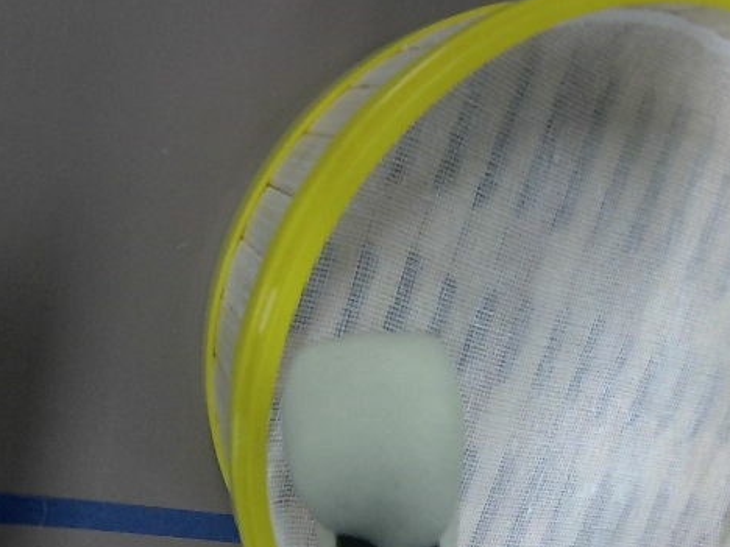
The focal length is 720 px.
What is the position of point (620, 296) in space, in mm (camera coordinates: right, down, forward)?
(82, 8, 237)

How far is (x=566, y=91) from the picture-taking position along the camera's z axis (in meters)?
0.208

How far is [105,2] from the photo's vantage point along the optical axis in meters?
0.190

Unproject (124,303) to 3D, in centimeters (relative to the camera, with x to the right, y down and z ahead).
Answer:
(-7.1, 0.9, 20.8)

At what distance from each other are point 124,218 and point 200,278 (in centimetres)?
2.8

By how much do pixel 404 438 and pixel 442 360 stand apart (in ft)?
0.066

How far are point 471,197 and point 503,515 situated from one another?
0.107 meters

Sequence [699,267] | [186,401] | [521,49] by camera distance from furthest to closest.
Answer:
[699,267] > [186,401] > [521,49]

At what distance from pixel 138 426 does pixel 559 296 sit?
0.137m

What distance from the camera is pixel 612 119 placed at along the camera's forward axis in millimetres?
217

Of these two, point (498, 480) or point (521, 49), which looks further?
point (498, 480)

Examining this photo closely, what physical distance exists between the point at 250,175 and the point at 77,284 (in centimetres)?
5.9

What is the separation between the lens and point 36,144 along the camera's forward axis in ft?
0.627

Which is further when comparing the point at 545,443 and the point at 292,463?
the point at 545,443

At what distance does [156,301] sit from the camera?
0.212 meters

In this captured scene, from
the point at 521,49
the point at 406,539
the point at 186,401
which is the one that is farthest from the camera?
the point at 186,401

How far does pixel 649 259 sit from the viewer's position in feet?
0.779

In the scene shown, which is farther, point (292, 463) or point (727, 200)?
point (727, 200)

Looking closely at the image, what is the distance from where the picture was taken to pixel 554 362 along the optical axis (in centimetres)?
23.4

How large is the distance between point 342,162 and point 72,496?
0.138 meters

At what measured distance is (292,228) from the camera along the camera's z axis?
0.160 meters

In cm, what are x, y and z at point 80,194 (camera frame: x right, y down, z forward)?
(-7.9, -2.2, 19.8)

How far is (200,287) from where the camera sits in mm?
215
